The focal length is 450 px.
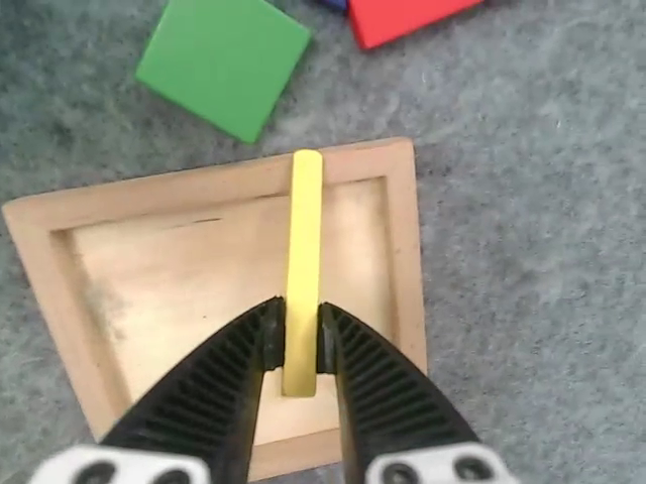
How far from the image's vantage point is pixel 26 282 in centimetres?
14.5

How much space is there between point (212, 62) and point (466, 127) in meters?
0.084

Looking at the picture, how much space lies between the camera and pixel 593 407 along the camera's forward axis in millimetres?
212

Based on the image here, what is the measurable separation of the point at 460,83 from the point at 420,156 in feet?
0.086

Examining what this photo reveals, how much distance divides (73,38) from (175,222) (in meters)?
0.057

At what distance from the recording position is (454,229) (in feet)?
0.543

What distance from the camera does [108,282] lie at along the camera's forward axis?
14.8 cm

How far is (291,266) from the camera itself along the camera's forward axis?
129 millimetres

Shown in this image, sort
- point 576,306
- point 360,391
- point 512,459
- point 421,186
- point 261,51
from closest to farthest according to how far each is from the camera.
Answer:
point 360,391 → point 261,51 → point 421,186 → point 576,306 → point 512,459

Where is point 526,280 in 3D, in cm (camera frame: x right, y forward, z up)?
(7.5, 17.7, -1.5)

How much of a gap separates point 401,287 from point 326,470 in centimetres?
9.1

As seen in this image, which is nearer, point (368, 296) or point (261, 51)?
point (261, 51)

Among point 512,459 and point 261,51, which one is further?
point 512,459

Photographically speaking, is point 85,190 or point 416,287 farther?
point 416,287

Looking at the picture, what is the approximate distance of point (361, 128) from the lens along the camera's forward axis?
5.78 inches

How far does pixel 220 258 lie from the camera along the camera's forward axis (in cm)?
15.2

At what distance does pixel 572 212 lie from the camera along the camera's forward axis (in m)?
0.171

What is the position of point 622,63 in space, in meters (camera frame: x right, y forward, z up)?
(0.099, 0.156, 0.061)

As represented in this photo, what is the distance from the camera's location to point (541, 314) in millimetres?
184

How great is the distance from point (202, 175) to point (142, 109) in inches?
1.00

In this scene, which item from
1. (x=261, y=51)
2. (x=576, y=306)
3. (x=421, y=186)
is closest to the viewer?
(x=261, y=51)

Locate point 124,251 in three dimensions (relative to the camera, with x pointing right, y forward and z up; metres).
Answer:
(-0.066, 0.145, -0.003)

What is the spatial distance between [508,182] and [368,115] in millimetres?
57
